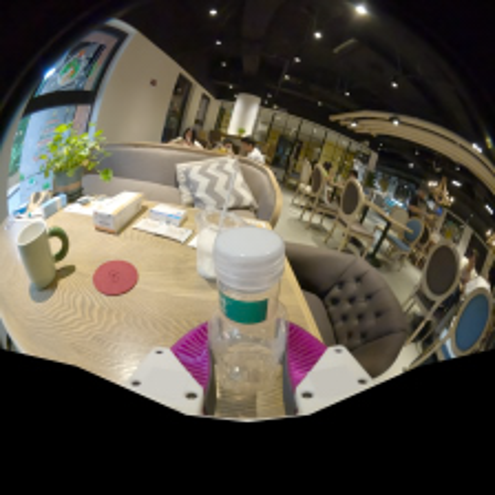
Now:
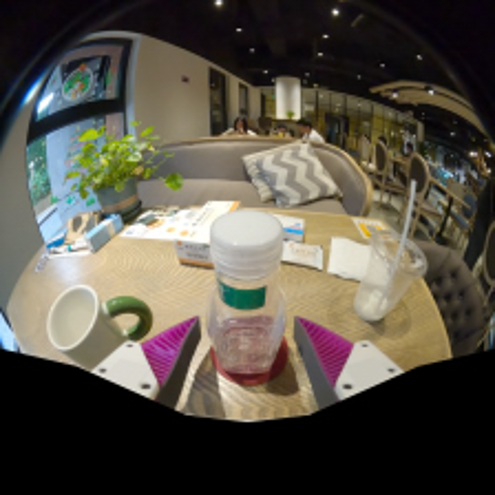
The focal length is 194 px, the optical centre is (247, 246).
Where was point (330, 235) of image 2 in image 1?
[207, 225]
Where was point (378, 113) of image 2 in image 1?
[332, 141]
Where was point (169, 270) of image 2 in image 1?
[87, 232]
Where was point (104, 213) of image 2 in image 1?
[56, 192]
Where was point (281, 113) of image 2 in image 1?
[233, 129]
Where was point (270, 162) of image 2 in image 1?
[197, 171]
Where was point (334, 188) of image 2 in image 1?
[250, 200]
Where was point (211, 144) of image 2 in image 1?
[152, 149]
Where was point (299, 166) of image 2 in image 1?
[220, 178]
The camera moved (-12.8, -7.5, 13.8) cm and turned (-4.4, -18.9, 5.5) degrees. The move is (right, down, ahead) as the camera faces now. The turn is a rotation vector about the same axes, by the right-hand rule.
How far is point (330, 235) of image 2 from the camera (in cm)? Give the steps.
In image 1: (207, 225)
Lens distortion: too large to triangulate
Estimated depth ≈ 40.0 cm
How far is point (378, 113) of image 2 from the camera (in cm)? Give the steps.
In image 1: (332, 141)
Lens distortion: too large to triangulate
Estimated depth ≈ 377.9 cm
